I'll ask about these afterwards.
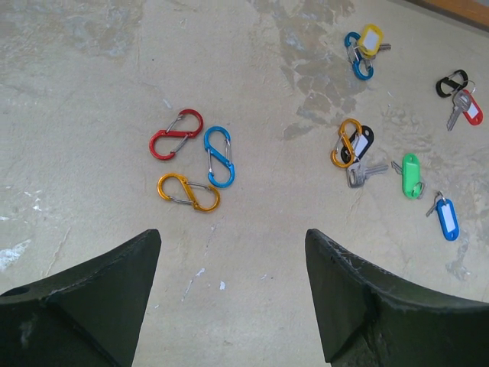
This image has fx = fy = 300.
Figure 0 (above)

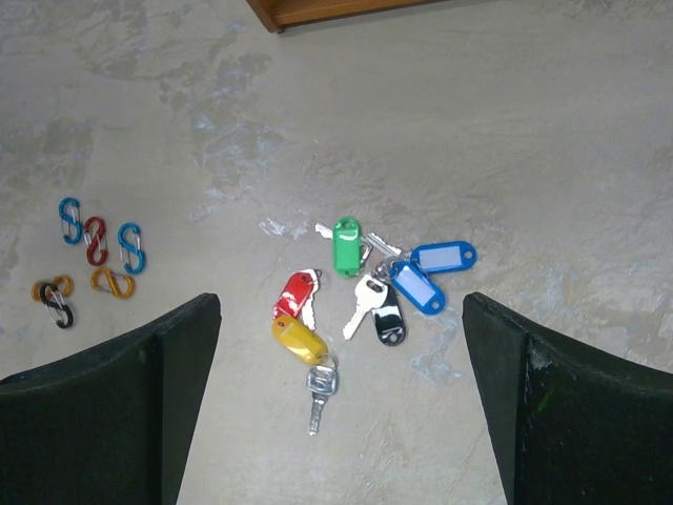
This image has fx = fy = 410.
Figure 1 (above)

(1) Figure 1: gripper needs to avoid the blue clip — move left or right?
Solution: Right
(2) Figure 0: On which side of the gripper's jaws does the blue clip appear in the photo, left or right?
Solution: Right
